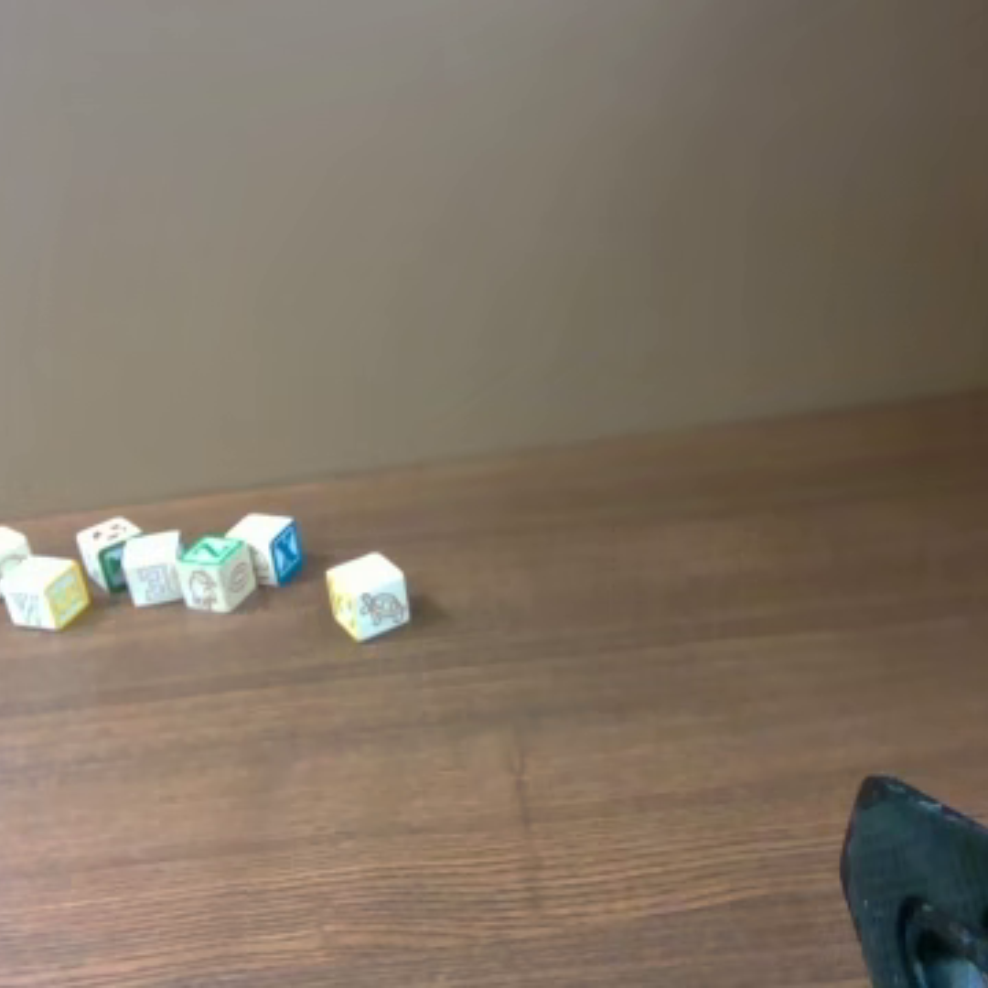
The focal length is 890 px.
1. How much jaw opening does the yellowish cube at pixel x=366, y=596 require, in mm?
40 millimeters
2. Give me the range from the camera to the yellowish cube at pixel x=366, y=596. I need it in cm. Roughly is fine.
45 centimeters
